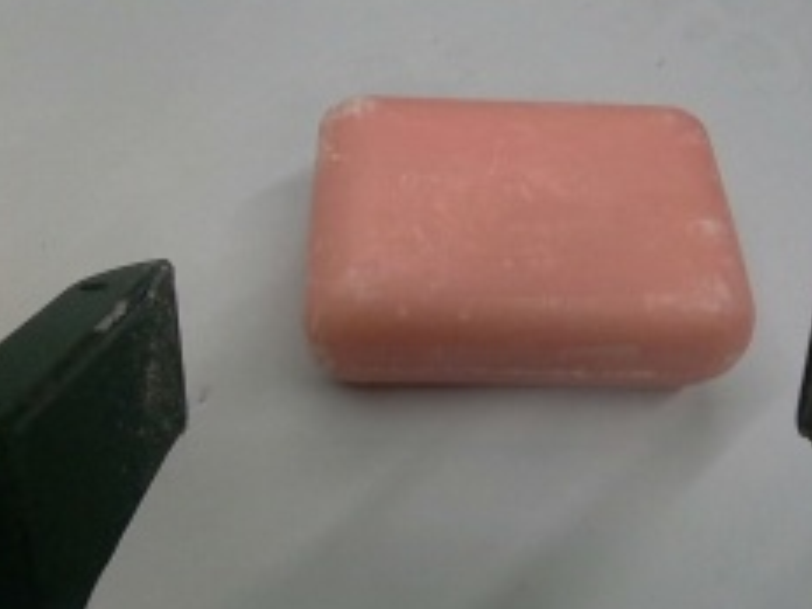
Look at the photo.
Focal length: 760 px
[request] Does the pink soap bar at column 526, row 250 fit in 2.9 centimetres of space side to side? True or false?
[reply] false
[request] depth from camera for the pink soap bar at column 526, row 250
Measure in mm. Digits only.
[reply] 127
